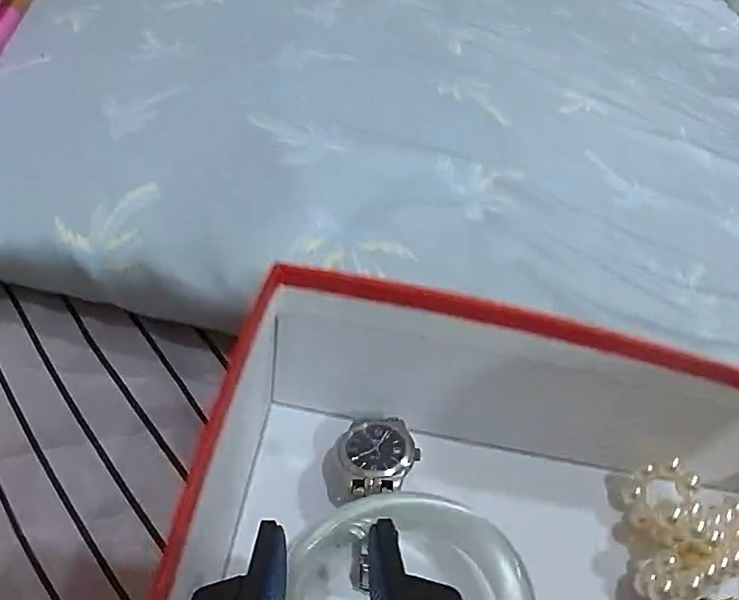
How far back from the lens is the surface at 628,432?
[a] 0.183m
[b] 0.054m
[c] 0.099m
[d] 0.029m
a
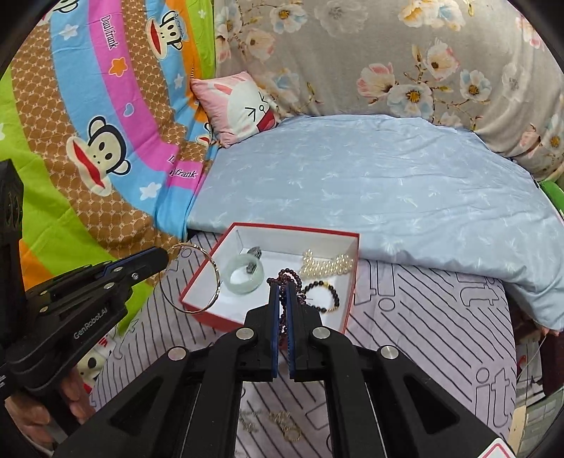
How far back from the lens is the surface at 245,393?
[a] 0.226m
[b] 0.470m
a
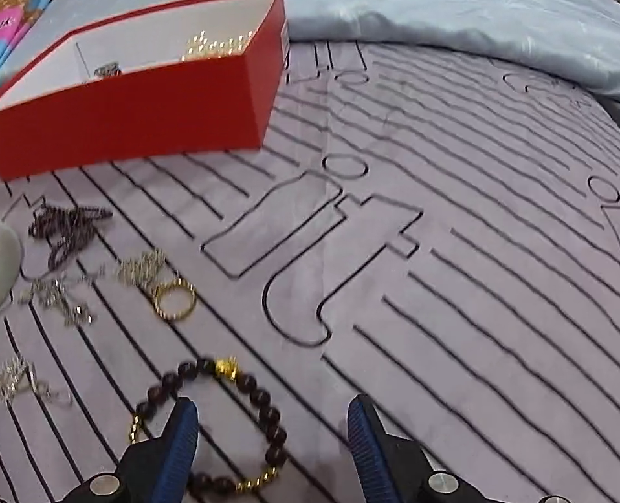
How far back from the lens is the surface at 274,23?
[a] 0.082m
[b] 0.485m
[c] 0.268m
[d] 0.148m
c
